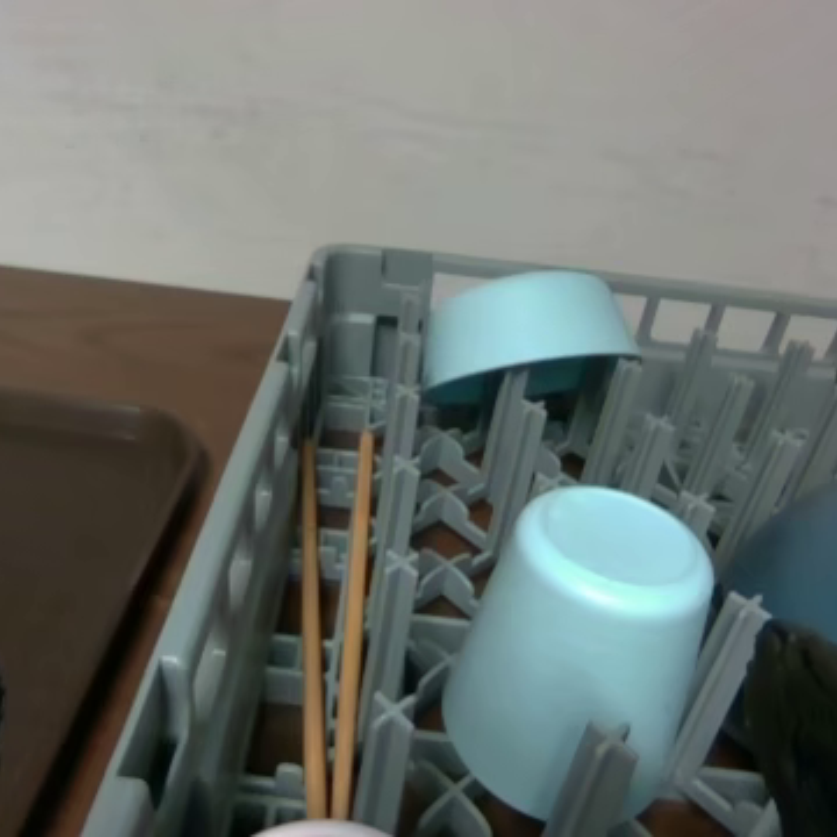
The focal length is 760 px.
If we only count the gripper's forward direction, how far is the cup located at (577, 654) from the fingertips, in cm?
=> 8.8 centimeters.
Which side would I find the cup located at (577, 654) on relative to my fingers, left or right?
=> Right.
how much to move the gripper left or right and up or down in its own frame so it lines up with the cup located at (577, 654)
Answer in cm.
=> Right by 6.0 centimeters, down by 7.4 centimeters.
